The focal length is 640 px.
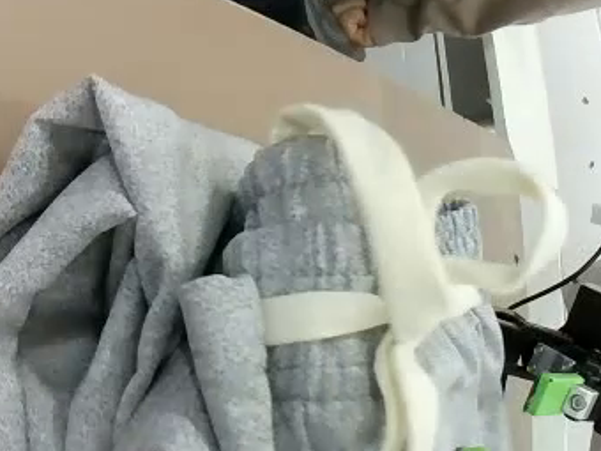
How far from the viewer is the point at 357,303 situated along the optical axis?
126 mm

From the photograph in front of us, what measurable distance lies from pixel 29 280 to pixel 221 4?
0.449ft

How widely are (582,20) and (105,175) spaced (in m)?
1.775

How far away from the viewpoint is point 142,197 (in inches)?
5.01

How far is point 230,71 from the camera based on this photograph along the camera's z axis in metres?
0.223

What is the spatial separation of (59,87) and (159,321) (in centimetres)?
6.9

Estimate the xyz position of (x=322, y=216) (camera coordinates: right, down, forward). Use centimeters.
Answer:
(0.5, -0.2, 13.0)

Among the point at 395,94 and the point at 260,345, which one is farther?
the point at 395,94

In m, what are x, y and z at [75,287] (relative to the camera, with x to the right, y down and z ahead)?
(-0.051, 0.014, 0.139)

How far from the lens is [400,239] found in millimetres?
128

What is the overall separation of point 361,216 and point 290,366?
0.109 ft

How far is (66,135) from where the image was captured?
0.130m

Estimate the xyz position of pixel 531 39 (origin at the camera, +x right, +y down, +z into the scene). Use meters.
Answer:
(0.440, -0.360, 1.141)

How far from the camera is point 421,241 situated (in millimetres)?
129

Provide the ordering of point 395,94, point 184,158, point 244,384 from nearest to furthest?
point 244,384, point 184,158, point 395,94

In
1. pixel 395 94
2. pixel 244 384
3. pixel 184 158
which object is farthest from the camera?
pixel 395 94

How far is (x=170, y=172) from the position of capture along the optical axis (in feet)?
0.436

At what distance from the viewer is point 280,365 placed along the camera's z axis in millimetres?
124

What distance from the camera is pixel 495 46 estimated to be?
2.615 ft

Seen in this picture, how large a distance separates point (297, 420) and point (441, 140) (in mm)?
358

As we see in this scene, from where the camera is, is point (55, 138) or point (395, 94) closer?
point (55, 138)

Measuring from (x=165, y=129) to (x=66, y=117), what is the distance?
2.2 cm
